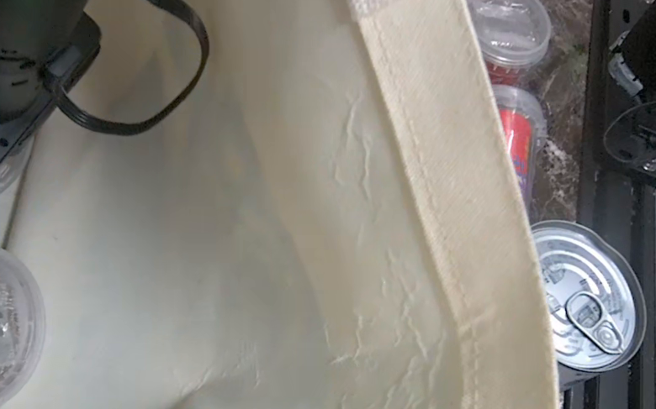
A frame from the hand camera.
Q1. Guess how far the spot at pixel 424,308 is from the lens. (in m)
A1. 0.168 m

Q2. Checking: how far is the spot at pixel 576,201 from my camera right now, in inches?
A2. 16.4 in

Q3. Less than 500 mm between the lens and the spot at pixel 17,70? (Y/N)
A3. Y

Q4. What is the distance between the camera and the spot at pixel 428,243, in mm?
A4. 167 mm

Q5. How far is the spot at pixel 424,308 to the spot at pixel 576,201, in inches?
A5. 11.5 in

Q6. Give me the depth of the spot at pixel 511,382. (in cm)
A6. 15.0 cm

